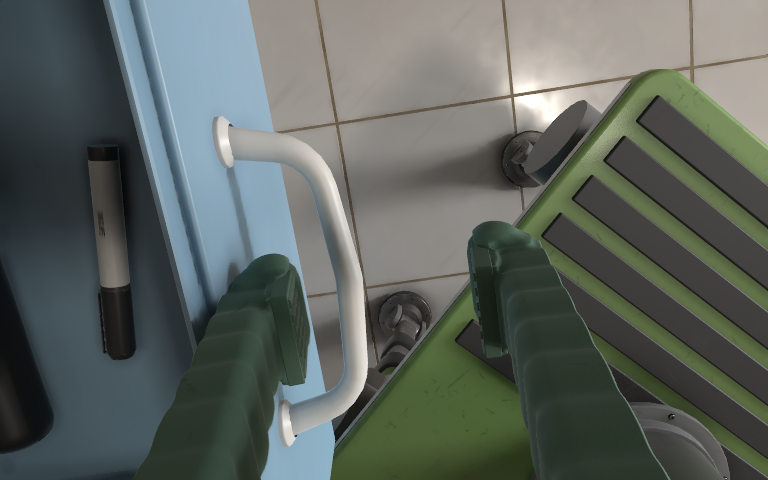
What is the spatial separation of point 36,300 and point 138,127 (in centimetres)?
27.1

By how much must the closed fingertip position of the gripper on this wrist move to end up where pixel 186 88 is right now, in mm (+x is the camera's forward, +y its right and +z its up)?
(-25, -70, 73)

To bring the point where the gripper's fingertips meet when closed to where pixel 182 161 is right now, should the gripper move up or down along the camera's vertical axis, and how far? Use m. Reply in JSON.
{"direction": "up", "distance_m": 0.046}

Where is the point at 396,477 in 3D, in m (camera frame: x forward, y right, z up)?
(0.605, 0.013, -0.239)

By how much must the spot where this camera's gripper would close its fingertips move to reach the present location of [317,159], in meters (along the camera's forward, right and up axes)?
(0.006, -0.028, 0.052)

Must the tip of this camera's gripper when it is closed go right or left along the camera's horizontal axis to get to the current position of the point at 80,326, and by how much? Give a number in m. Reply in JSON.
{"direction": "left", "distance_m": 0.201}

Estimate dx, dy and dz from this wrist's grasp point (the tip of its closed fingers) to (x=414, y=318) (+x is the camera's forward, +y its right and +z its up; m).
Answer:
(0.839, 0.053, -0.120)

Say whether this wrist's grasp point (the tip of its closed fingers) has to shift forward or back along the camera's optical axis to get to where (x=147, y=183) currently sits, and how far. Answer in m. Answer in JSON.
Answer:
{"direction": "forward", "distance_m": 0.139}

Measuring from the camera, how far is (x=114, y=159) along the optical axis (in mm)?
355

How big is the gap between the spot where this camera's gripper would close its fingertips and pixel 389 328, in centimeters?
82.4

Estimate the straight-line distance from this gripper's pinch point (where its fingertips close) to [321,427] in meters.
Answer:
0.164

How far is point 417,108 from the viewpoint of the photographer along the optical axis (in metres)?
1.017

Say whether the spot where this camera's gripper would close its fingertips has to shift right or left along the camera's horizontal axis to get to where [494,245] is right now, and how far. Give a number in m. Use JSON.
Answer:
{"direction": "right", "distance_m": 0.038}

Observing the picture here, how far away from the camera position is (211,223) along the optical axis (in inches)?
8.40

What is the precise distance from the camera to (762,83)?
1007 millimetres

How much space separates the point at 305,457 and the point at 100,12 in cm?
27.4

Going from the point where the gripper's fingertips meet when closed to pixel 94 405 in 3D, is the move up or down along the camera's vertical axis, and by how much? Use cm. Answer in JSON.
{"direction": "down", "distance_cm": 9.3}

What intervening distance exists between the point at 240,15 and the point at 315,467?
0.798ft

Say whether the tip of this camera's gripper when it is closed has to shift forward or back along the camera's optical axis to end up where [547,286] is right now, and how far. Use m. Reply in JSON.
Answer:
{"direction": "back", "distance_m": 0.057}

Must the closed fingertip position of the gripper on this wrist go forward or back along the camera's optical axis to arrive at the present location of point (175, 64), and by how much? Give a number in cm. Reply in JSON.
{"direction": "back", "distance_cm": 3.2}
